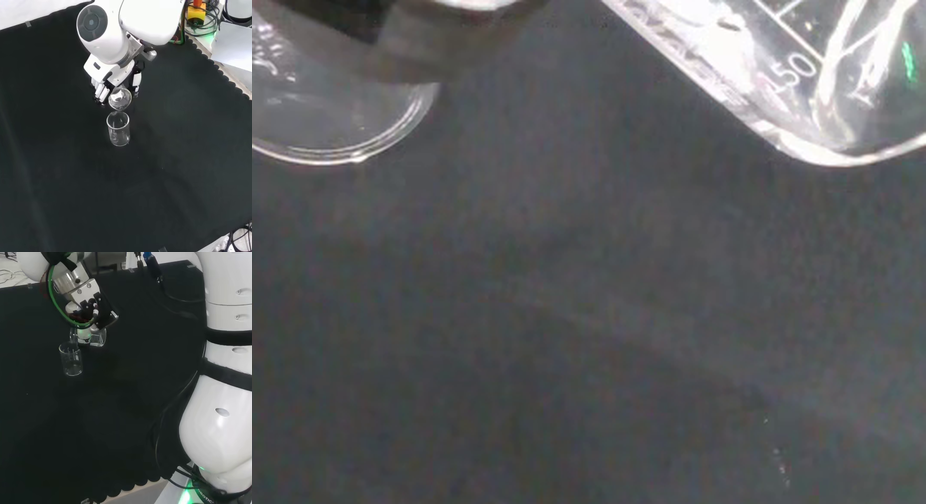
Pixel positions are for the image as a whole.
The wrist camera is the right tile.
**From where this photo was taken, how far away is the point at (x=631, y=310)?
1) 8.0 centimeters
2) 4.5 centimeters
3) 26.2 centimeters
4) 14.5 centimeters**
3)

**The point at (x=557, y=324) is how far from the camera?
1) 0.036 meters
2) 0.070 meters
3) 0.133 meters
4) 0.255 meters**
4)

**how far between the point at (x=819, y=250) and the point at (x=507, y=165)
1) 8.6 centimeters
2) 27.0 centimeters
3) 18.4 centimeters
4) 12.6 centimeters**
1)

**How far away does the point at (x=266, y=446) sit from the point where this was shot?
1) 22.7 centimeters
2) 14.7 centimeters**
1)

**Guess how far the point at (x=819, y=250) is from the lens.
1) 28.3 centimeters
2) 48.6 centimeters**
1)

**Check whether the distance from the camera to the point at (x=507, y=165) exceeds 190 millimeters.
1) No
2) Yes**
2)

